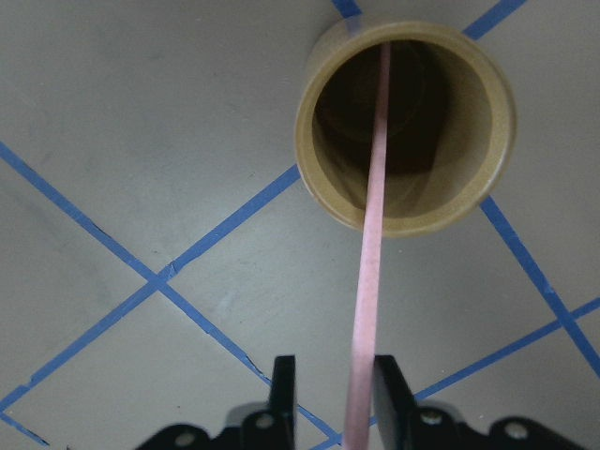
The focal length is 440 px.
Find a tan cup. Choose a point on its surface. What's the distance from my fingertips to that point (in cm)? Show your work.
Where the fingertips would meet: pixel (333, 382), depth: about 16.0 cm
Tan cup: pixel (453, 122), depth: about 21.4 cm
Ahead = object depth - fingertip depth = 21.4 - 16.0 = 5.4 cm
Right of the fingertips: about 6.3 cm
Down from the fingertips: about -10.8 cm
Straight-line distance = sqrt(ahead^2 + right^2 + down^2) = sqrt(5.4^2 + 6.3^2 + (-10.8)^2) = 13.6 cm
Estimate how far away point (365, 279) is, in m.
0.17
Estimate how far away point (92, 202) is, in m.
0.32
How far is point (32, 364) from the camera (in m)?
0.39
